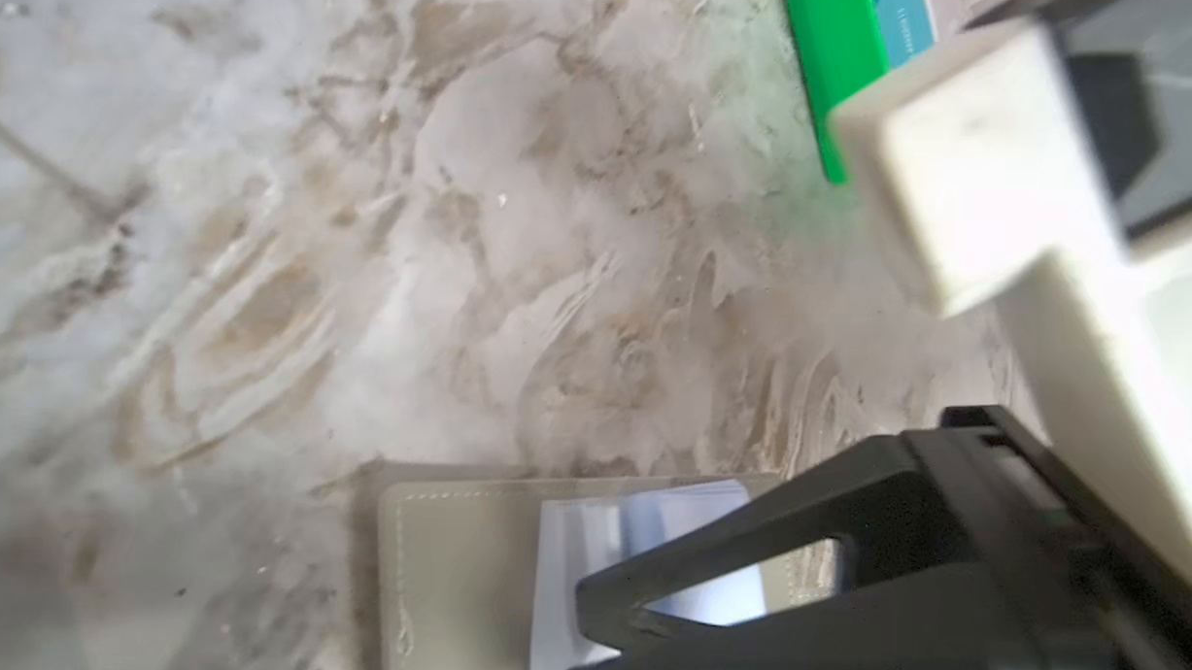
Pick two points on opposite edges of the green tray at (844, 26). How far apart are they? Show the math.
Physical size ≈ 4.3 cm
Edge pixels: (791, 29), (878, 25)
Size in the image = √((878 - 791)² + (29 - 25)²) = 87 px
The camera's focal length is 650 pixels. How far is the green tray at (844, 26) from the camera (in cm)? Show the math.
Depth = focal length × physical size / size in the image = 650 × 4.3 / 87 = 32.1 cm
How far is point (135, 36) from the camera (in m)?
0.126
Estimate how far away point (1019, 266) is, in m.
0.084
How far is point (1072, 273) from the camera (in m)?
0.082
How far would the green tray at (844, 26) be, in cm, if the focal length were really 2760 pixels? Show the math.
Depth = focal length × physical size / size in the image = 2760 × 4.3 / 87 = 136.4 cm
